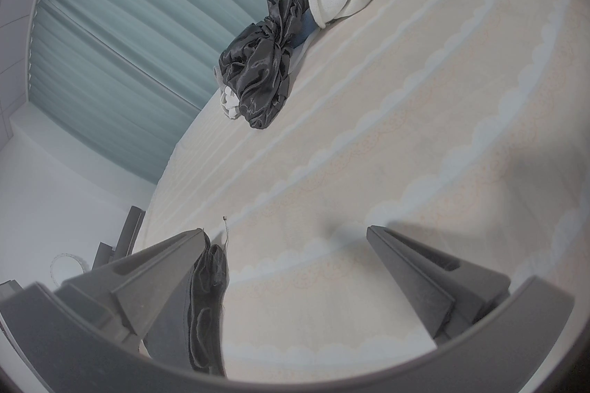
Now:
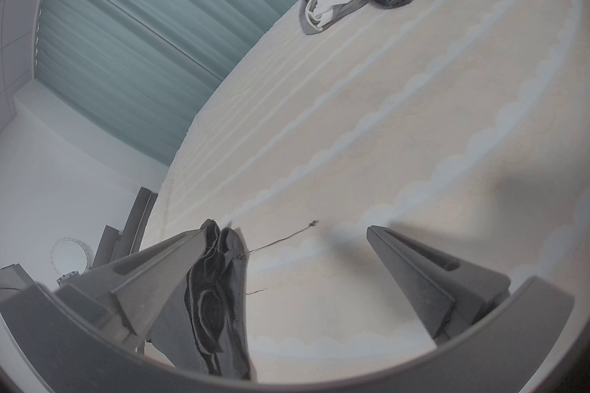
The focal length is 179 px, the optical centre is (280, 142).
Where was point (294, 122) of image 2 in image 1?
[193, 213]
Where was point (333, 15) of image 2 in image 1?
[235, 111]
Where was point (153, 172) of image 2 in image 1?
[143, 191]
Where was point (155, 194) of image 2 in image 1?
[144, 212]
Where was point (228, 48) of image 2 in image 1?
[203, 79]
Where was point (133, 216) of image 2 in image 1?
[125, 233]
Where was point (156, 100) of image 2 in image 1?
[141, 126]
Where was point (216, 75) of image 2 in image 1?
[194, 105]
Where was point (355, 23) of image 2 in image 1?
[242, 129]
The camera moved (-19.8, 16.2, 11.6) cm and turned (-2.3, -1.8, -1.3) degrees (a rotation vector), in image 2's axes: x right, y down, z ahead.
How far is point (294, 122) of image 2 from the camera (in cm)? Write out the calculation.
Match in image 1: (193, 213)
Lens distortion: too large to triangulate
Depth ≈ 24.3 cm
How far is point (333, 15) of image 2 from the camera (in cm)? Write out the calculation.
Match in image 1: (235, 111)
Lens distortion: too large to triangulate
Depth ≈ 30.9 cm
